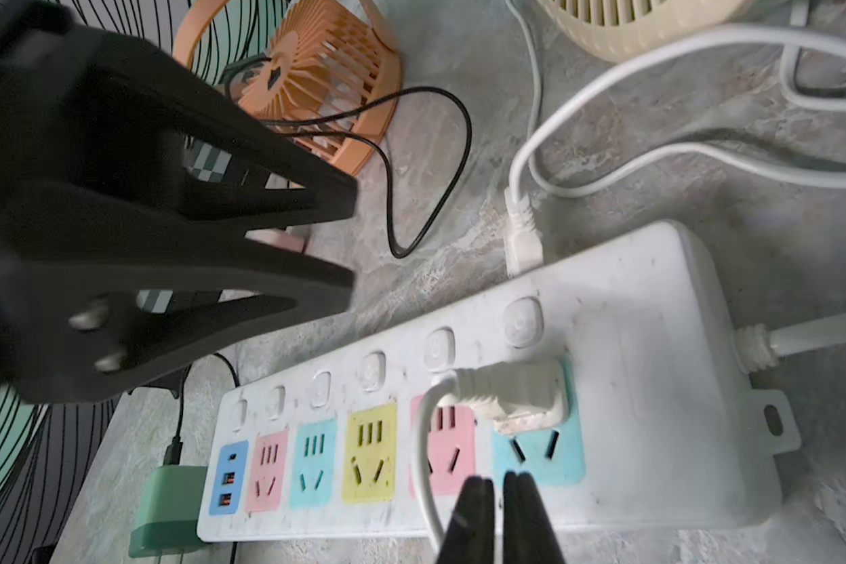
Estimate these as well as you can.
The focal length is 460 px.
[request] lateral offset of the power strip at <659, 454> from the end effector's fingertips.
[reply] Roughly 4.5 cm to the right.
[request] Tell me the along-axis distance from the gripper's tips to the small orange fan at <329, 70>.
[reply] Close to 25.8 cm.
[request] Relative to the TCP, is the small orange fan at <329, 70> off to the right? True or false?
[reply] False
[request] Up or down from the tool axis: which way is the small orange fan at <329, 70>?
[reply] Move the gripper up.
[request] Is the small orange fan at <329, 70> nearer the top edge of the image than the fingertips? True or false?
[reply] True.
